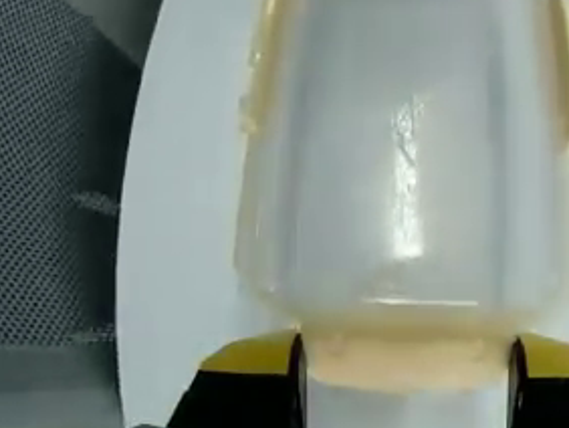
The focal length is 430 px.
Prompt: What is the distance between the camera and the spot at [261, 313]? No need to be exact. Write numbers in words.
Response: twenty-one centimetres

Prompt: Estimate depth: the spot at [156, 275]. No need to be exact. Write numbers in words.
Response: twenty-two centimetres

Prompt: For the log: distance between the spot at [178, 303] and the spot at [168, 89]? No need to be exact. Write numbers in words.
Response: twelve centimetres

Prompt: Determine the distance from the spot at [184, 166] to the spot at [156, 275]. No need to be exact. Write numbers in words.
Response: six centimetres

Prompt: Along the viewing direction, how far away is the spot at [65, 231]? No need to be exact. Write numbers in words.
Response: twenty-three centimetres

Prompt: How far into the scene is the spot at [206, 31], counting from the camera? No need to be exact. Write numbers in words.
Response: twenty-four centimetres

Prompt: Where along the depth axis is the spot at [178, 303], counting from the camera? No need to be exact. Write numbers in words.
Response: twenty-two centimetres

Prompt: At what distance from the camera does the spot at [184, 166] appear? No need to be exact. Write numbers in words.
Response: twenty-three centimetres

